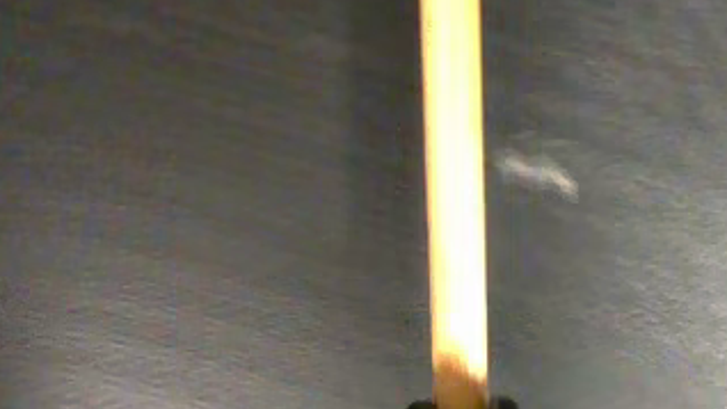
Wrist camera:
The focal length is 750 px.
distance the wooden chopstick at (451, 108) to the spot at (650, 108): 0.03 m
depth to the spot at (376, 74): 0.10 m
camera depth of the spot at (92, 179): 0.11 m
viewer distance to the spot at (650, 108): 0.09 m
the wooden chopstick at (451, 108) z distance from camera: 0.08 m
